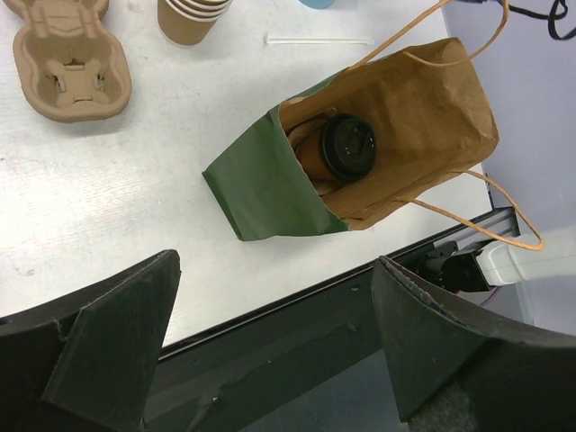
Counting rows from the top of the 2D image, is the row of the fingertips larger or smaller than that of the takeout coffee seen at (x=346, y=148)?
larger
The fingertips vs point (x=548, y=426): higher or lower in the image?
higher
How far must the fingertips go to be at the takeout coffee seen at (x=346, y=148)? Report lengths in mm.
319 mm
